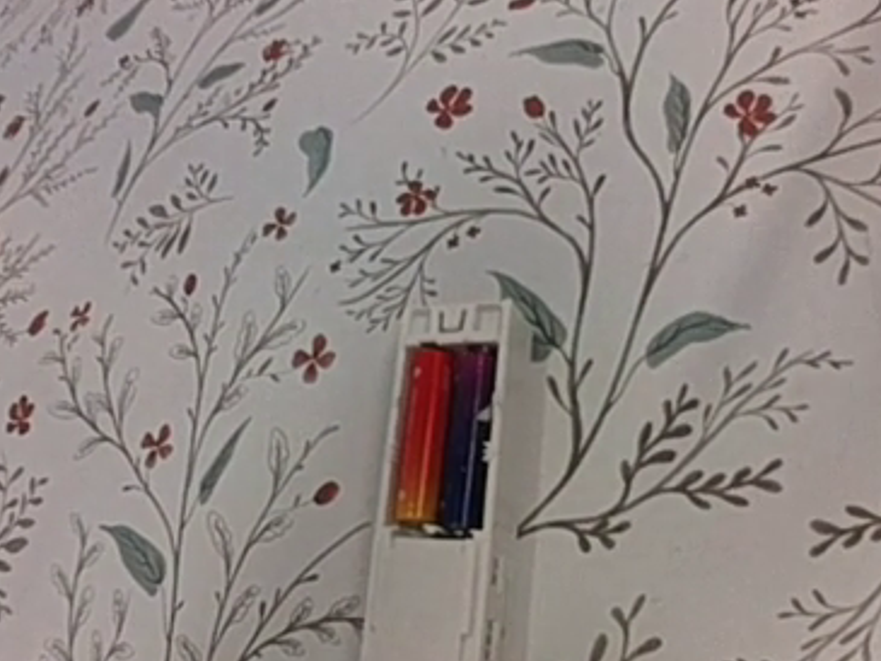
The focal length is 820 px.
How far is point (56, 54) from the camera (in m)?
0.369
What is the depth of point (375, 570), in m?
0.187
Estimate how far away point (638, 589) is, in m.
0.187
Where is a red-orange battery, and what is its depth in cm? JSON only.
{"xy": [426, 413], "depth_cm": 19.6}
